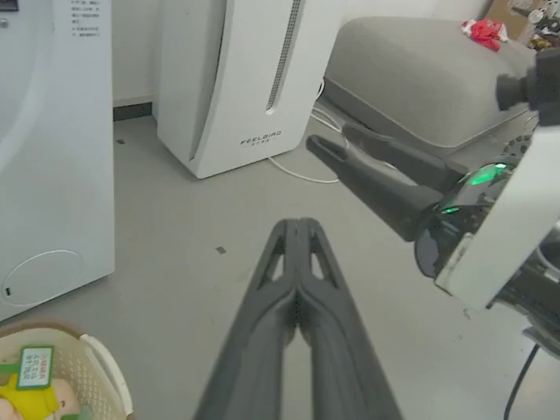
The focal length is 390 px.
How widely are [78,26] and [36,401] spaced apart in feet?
1.401

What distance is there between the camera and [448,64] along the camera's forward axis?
130.1 cm

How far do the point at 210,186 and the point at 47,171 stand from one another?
512 mm

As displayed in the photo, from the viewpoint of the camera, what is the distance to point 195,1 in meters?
0.781

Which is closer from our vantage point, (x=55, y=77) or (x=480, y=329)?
(x=55, y=77)

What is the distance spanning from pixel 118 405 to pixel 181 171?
654 mm

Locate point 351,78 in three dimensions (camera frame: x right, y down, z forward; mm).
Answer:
(274, -513, 1482)

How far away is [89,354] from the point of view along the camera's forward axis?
0.474m

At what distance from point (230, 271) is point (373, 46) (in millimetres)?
1036

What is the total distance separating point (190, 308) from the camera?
2.367ft

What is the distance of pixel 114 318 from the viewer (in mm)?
671

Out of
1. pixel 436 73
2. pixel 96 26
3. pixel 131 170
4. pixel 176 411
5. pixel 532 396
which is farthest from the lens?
pixel 436 73

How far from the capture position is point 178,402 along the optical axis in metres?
0.594

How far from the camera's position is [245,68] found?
2.627ft

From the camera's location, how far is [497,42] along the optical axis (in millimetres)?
1679

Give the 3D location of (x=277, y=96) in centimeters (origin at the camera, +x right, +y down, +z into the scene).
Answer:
(-0.8, -27.1, 92.1)

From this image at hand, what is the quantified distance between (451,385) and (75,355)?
0.651 m

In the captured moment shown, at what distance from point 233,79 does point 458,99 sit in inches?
31.71

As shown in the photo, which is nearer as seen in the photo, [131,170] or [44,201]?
[44,201]

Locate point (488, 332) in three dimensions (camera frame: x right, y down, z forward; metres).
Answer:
(0.473, 0.279, 0.846)

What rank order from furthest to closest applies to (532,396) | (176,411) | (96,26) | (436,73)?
1. (436,73)
2. (532,396)
3. (176,411)
4. (96,26)

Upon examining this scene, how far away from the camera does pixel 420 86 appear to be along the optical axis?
1297mm

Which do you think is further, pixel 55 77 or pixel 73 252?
pixel 73 252
